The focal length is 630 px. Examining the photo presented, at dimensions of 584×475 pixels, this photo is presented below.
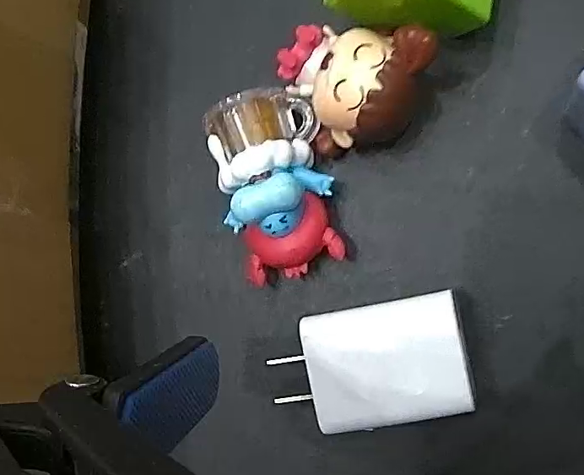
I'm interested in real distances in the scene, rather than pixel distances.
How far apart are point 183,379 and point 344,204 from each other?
9.9cm

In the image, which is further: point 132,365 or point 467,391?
point 132,365

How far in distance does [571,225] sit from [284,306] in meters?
0.094

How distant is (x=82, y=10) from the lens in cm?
21.6

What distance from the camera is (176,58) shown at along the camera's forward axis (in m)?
0.224

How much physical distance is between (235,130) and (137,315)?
77 millimetres

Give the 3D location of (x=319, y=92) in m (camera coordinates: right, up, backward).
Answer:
(0.007, 0.042, -0.178)

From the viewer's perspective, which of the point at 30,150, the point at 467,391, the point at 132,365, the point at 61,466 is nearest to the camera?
the point at 61,466

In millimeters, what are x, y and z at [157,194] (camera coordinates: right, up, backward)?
(-48, 15, -221)

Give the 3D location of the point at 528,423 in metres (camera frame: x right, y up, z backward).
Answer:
(0.071, -0.059, -0.178)

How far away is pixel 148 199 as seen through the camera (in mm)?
222

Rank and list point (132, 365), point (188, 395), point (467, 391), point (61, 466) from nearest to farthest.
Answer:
point (61, 466)
point (188, 395)
point (467, 391)
point (132, 365)

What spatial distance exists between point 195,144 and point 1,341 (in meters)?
0.095

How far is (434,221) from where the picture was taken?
0.191m

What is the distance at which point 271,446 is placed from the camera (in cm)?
20.1

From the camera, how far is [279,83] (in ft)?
0.690

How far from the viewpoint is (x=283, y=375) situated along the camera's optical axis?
20.2cm

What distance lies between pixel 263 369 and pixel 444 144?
93 mm

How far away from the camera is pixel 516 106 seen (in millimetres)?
185

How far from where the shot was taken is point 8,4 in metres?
0.178

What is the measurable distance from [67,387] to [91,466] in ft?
0.073

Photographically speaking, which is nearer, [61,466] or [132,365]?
[61,466]

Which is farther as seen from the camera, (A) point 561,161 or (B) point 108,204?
(B) point 108,204
